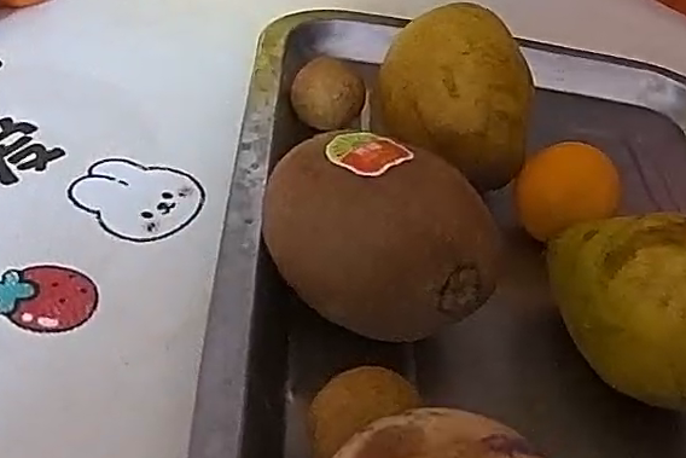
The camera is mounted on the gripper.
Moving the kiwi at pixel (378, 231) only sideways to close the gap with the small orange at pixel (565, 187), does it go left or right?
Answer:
right
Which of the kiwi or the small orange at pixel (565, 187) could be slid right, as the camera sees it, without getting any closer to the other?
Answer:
the small orange
